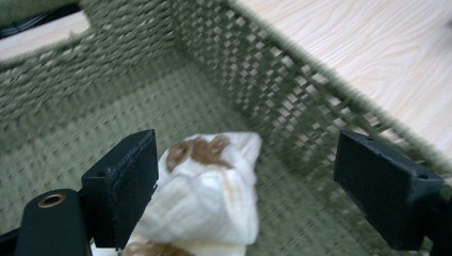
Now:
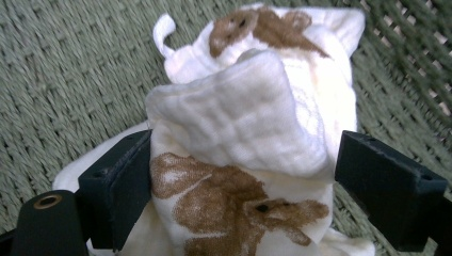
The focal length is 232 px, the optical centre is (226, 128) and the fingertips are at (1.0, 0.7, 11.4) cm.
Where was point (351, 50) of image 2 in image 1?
[253, 159]
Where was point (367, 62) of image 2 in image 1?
[270, 160]
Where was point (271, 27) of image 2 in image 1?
[200, 152]
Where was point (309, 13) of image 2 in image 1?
[229, 135]
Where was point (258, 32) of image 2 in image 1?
[193, 156]
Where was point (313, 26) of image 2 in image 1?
[230, 145]
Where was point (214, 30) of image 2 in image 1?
[169, 155]
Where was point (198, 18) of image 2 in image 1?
[160, 145]
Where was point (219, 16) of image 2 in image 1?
[173, 142]
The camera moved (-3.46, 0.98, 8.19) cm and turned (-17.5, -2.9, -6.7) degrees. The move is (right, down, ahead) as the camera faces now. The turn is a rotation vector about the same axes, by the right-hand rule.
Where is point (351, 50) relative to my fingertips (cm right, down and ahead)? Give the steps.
In image 1: (253, 159)
Lens distortion: small
Without the rotation = (253, 159) rotated by (17.5, 2.9, 6.7) degrees = (266, 91)
Parallax in x = 266 - 351 = -85 px
Pixels from centre = 266 - 226 = 40 px
Depth = (focal length * move right - pixels from centre * move ahead) / parallax = (232 * (-3.46) - 40 * 8.19) / (-85) = (-802.72 - 327.6) / (-85) = -1130.32 / (-85) = 13.3 cm
Right of the camera = (x - centre x) * depth / focal length = (351 - 226) * 13.3 / 232 = 7.2 cm
Down from the camera = (y - centre y) * depth / focal length = (50 - 128) * 13.3 / 232 = -4.5 cm
Offset = (right, down, depth) - fingertips = (7.2, -4.5, 13.3) - (1.0, 0.7, 11.4) = (6.2, -5.2, 1.9) cm
Is that point where the fingertips would close? no
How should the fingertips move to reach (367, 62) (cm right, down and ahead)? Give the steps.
In image 1: (270, 160)
Lens distortion: small
Without the rotation = (270, 160) rotated by (17.5, 2.9, 6.7) degrees = (283, 94)
Parallax in x = 283 - 367 = -84 px
Pixels from centre = 283 - 226 = 57 px
Depth = (focal length * move right - pixels from centre * move ahead) / parallax = (232 * (-3.46) - 57 * 8.19) / (-84) = (-802.72 - 466.83) / (-84) = -1269.55 / (-84) = 15.1 cm
Right of the camera = (x - centre x) * depth / focal length = (367 - 226) * 15.1 / 232 = 9.2 cm
Down from the camera = (y - centre y) * depth / focal length = (62 - 128) * 15.1 / 232 = -4.3 cm
Offset = (right, down, depth) - fingertips = (9.2, -4.3, 15.1) - (1.0, 0.7, 11.4) = (8.2, -5.0, 3.7) cm
Is that point where the fingertips would close? no
